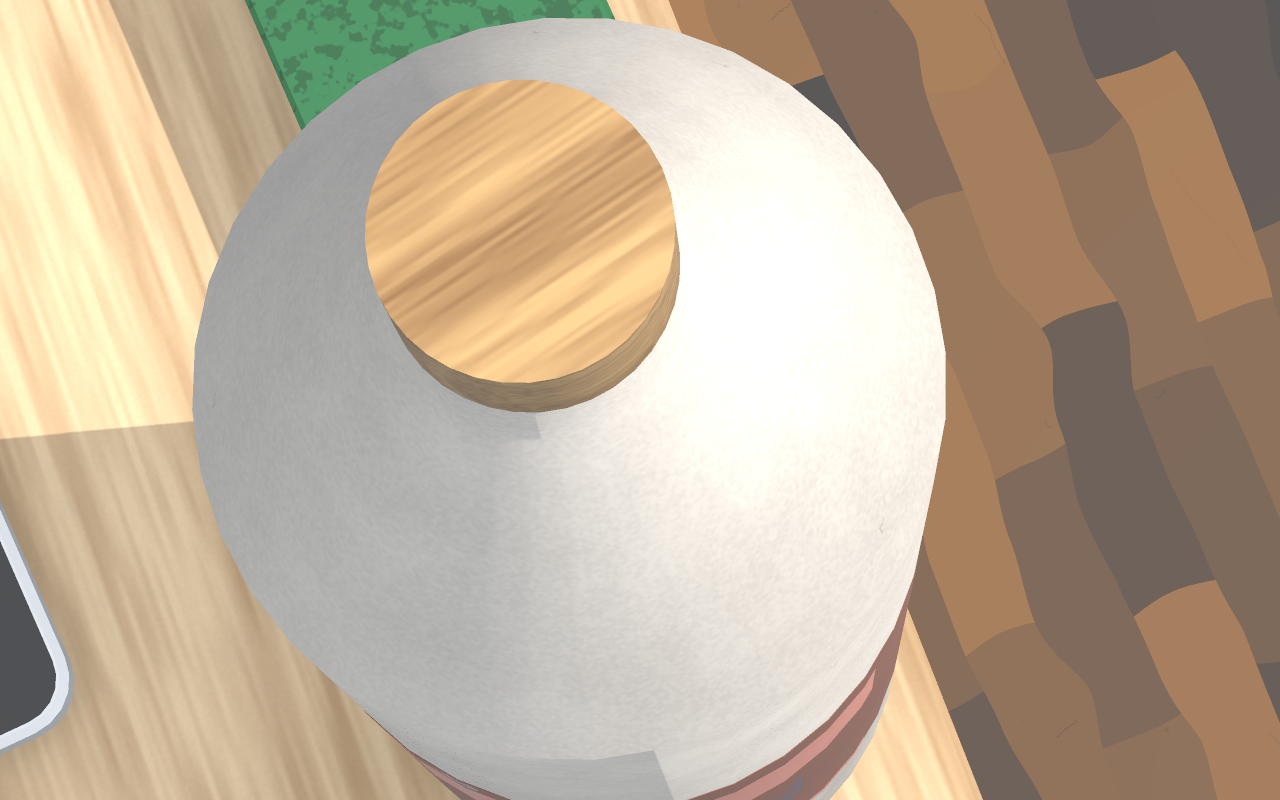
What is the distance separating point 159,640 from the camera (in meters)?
0.680

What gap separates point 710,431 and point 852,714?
0.155 m

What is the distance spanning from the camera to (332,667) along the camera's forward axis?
44.1 centimetres

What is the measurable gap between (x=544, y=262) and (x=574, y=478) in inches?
1.41

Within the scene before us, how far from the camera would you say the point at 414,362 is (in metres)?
0.387

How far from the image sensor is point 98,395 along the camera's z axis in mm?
688

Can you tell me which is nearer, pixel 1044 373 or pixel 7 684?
pixel 7 684

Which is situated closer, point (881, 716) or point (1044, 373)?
point (881, 716)

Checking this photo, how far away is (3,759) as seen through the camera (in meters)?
0.677

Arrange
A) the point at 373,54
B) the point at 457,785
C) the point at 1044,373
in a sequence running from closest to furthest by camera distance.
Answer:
1. the point at 457,785
2. the point at 373,54
3. the point at 1044,373

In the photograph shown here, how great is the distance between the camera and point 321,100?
65.4cm

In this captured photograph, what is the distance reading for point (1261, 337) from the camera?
141.3 cm

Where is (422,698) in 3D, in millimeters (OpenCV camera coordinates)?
(-25, 34, 436)

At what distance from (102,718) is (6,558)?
0.108 feet

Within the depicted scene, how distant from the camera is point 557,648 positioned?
42.3 centimetres

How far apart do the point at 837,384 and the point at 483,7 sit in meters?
0.247

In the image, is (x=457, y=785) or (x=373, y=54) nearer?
(x=457, y=785)

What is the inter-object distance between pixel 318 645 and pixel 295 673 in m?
0.240

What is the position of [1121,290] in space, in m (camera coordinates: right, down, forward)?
(0.177, -0.040, 1.418)

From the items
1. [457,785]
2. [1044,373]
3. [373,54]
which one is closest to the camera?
[457,785]

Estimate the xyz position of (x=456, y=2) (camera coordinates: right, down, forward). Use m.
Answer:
(-0.031, -0.068, 0.656)

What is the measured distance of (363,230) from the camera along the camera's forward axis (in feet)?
1.337
